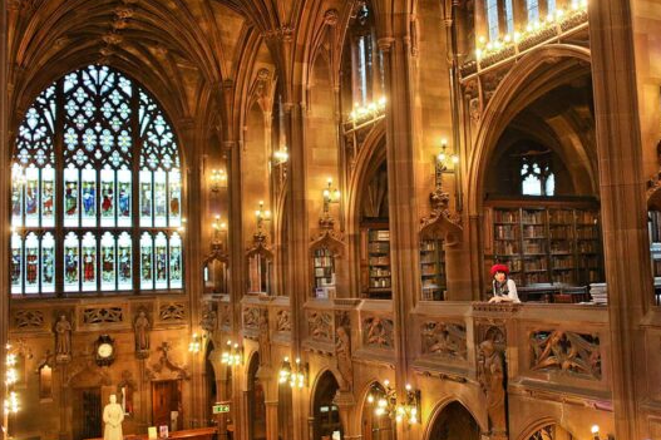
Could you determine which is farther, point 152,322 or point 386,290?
point 152,322

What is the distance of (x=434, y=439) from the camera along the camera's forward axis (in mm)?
13798

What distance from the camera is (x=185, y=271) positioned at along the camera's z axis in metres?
27.8

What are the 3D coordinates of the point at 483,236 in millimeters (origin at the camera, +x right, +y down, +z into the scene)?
(3129, 333, 14711)

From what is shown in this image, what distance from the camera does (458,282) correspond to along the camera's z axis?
1400 centimetres

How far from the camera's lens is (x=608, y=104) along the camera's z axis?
8.76 m

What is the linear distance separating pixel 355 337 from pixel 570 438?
452cm

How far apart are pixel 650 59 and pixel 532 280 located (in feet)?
28.9

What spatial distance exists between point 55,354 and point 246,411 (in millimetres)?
7652

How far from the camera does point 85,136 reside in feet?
88.5

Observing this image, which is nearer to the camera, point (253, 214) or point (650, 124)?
point (650, 124)

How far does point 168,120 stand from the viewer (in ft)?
92.9

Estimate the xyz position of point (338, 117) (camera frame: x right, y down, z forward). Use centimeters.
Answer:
(19, -264, 1855)

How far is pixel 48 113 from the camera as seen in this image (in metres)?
26.6

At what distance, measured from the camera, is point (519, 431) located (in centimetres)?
1015

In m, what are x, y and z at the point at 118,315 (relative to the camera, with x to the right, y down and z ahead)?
(-7.68, 3.45, 26.31)

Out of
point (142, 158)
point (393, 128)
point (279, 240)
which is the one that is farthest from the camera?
point (142, 158)

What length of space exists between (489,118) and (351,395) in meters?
6.24

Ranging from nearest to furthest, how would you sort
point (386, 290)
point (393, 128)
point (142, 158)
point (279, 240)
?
point (393, 128)
point (386, 290)
point (279, 240)
point (142, 158)

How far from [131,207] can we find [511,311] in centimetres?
2011

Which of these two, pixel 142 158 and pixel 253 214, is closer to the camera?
pixel 253 214

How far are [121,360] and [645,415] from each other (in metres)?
21.5

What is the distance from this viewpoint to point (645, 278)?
840cm
